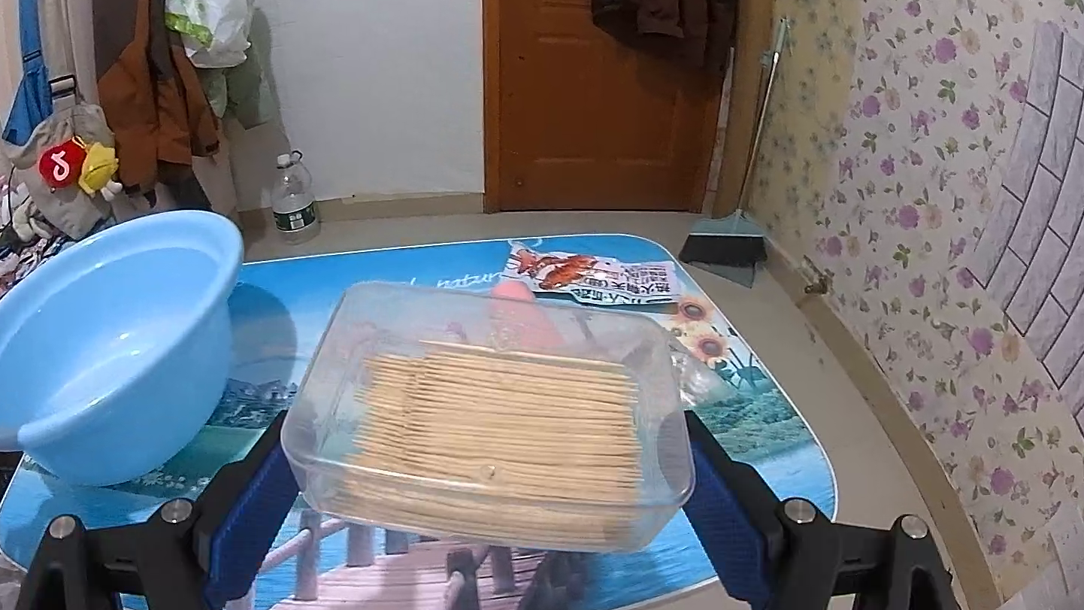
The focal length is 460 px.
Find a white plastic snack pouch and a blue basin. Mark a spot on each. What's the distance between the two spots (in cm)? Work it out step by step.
White plastic snack pouch: pixel (604, 281), depth ≈ 39.5 cm
Blue basin: pixel (98, 366), depth ≈ 29.4 cm
Difference in the image plane ≈ 45.2 cm
Depth difference = 39.5 - 29.4 = 10.1 cm
Distance = √(difference in the image plane² + depth difference²) = √(45.2² + 10.1²) = 46.3 cm
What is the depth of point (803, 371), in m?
1.015
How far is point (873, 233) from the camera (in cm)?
90.2
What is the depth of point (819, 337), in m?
1.117
